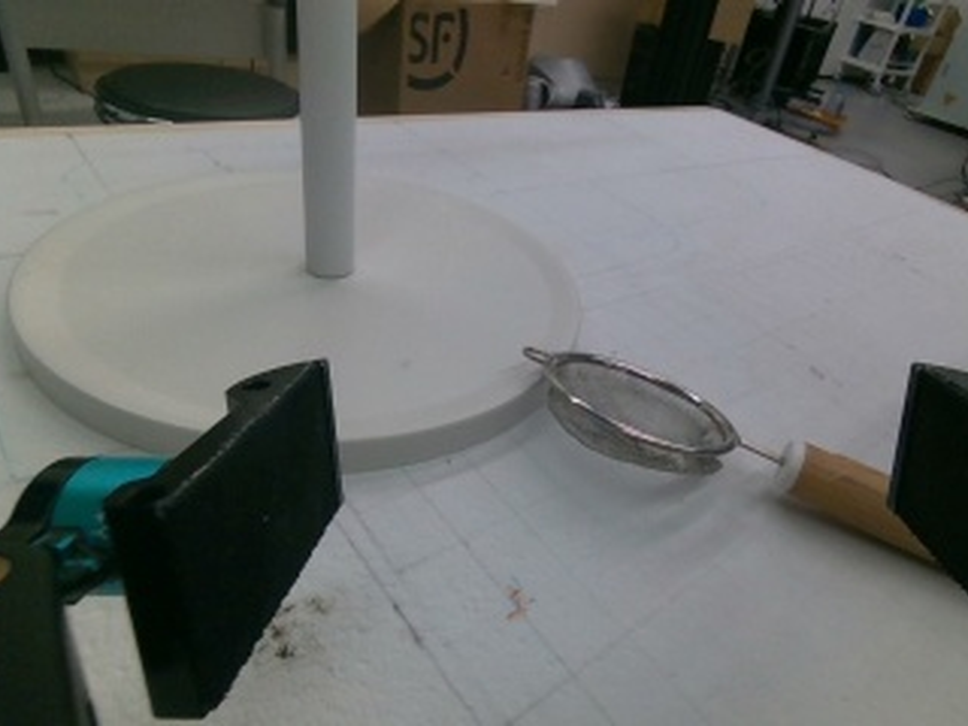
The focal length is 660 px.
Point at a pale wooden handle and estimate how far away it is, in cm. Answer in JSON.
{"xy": [842, 488], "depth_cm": 20.9}
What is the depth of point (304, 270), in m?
0.265
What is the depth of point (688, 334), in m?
0.304
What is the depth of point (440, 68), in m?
1.775
